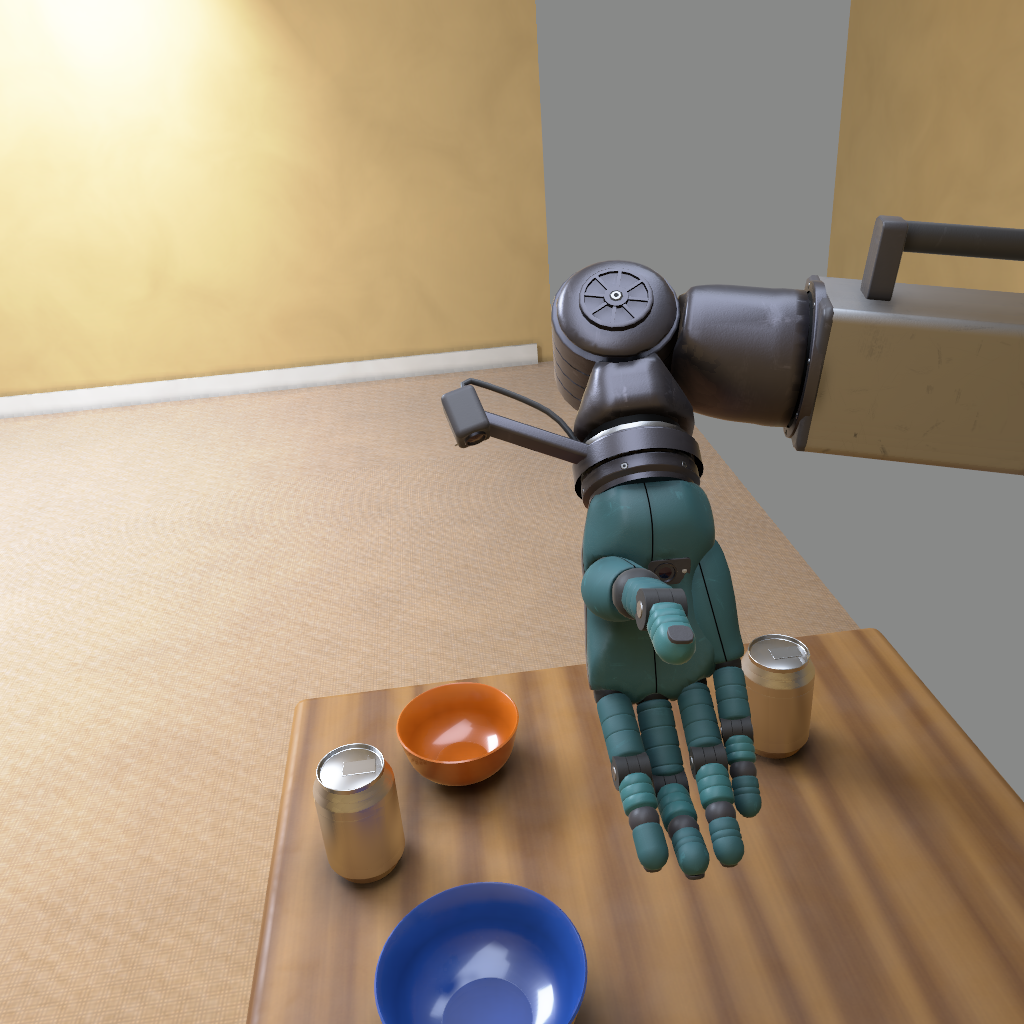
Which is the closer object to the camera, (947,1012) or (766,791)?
(947,1012)

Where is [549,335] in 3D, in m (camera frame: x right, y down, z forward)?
(0.184, -0.868, 4.477)

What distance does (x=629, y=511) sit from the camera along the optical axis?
1.419 feet

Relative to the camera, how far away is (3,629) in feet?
8.690

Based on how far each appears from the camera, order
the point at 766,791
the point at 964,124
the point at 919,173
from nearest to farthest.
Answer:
1. the point at 766,791
2. the point at 964,124
3. the point at 919,173

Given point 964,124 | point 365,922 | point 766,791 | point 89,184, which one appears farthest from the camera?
point 89,184

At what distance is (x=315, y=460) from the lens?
11.851ft

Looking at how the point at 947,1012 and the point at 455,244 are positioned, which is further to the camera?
the point at 455,244

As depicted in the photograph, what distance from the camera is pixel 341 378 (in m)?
4.431

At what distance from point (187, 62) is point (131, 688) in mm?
2751

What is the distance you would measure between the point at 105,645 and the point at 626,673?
95.57 inches

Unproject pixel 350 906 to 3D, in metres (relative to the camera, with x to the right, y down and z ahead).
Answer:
(-0.119, 0.290, 0.670)

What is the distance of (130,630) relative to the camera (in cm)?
259.7

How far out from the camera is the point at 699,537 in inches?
17.19

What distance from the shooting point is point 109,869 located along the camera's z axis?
181.8cm

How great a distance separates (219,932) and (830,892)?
4.476 feet

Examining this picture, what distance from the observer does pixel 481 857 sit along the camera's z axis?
70.2 centimetres

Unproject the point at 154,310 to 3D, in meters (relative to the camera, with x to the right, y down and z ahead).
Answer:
(-1.653, -0.932, 4.209)

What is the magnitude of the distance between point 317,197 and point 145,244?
79.9 cm

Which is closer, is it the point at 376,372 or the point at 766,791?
the point at 766,791

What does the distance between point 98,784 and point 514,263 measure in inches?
119.29

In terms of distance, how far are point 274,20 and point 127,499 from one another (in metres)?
2.059

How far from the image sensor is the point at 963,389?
17.39 inches
